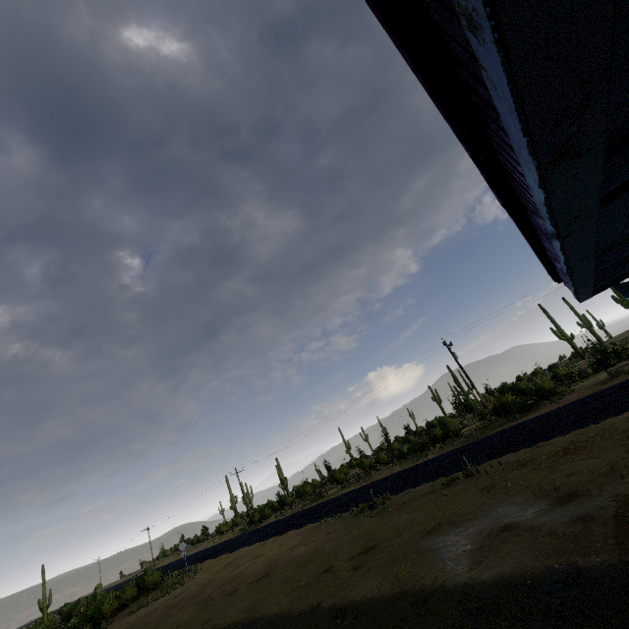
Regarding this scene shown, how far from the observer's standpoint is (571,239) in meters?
2.36

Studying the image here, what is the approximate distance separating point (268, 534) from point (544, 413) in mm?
24588

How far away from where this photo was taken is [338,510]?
22359mm

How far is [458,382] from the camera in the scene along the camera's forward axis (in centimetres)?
5244

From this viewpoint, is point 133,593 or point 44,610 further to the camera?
point 44,610

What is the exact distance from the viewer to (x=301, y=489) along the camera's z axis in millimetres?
52844

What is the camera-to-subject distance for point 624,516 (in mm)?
6371

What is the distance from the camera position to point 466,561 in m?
7.62

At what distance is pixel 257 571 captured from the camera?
56.5 feet

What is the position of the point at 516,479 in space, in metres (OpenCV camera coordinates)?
(7.23, 5.90, 11.27)

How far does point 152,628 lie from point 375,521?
1343cm

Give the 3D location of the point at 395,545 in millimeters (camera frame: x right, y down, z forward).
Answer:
(2796, 7980, 10844)

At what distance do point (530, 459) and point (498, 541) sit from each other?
6228mm

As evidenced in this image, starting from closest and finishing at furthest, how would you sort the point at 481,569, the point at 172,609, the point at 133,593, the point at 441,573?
the point at 481,569 < the point at 441,573 < the point at 172,609 < the point at 133,593

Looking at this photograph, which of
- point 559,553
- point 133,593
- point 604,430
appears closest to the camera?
point 559,553

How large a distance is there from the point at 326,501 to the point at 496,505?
25171 millimetres

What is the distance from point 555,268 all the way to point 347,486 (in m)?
35.0

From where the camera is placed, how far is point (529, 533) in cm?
749

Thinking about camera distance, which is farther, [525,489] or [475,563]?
[525,489]

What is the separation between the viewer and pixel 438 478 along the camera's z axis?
16.8m

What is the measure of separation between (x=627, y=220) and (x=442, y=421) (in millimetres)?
46338

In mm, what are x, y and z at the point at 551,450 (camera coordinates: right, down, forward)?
(9269, 5315, 12281)

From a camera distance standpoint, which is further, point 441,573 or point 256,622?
point 256,622
